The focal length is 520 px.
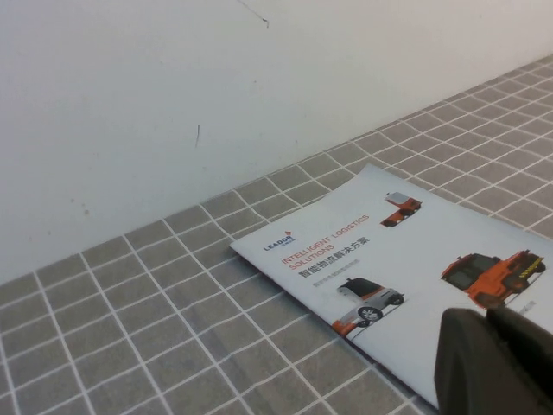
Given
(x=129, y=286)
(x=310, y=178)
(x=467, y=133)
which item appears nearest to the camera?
(x=129, y=286)

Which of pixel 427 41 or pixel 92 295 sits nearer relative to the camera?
pixel 92 295

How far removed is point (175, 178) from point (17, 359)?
0.267 m

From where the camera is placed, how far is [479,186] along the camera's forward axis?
2.148 feet

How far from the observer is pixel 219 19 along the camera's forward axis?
1.869 feet

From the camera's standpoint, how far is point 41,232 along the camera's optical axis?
22.81 inches

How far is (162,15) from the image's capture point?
53.3cm

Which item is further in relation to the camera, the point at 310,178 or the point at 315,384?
the point at 310,178

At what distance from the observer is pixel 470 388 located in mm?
82

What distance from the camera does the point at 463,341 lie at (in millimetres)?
94

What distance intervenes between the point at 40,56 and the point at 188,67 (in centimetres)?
15.3

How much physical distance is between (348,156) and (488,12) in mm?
325

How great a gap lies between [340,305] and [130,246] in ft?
0.889

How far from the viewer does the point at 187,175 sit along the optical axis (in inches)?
25.65

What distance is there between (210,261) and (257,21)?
27.8cm

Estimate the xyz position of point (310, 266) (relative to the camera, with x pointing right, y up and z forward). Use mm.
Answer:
(39, -55, 549)

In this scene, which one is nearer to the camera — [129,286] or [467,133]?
[129,286]

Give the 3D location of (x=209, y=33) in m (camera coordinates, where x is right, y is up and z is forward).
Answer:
(-0.069, 0.197, 0.571)

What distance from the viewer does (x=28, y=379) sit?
0.453 metres

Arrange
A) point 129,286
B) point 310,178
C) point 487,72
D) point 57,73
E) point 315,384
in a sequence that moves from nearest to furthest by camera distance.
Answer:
point 315,384
point 57,73
point 129,286
point 310,178
point 487,72

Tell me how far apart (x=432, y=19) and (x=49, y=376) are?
66.8 cm

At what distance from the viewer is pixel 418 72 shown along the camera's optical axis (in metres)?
0.796

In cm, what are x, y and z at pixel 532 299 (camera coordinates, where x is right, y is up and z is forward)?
(23.2, -7.6, 47.2)
